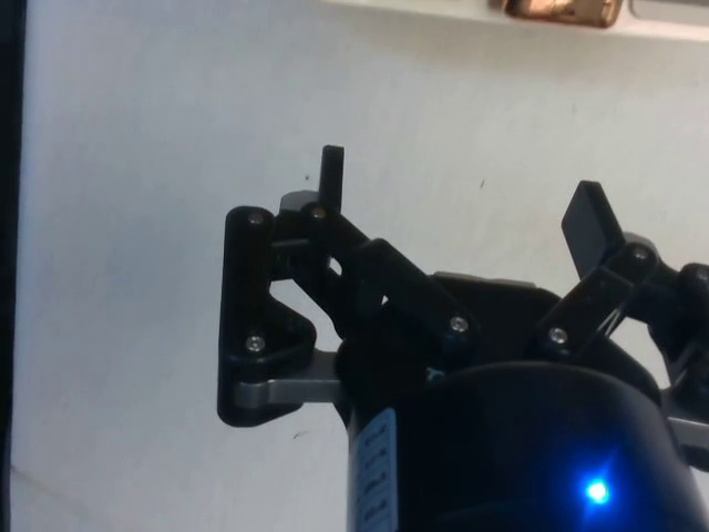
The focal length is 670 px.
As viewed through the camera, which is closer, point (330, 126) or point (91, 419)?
point (330, 126)

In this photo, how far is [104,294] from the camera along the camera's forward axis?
0.483 metres

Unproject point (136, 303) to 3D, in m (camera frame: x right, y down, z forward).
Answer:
(-0.158, 0.018, 0.487)

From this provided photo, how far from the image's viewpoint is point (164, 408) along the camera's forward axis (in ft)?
1.747

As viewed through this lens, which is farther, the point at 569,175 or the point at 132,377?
the point at 132,377

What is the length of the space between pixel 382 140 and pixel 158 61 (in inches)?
5.65

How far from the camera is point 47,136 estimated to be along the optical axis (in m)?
0.429

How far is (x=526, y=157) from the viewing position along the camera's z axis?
438mm

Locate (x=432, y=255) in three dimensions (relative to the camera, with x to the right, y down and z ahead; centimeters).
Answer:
(5.3, -1.6, 47.0)

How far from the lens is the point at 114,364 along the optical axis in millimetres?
512

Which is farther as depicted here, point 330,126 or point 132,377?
point 132,377

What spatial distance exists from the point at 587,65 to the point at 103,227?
1.077ft

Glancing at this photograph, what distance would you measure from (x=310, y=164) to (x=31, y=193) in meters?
0.184

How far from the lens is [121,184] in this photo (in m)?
0.444

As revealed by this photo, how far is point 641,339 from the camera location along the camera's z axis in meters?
0.506

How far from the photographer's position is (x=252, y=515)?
58.9cm

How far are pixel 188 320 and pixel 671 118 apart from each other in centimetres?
35.3

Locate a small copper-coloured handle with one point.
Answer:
(558,10)
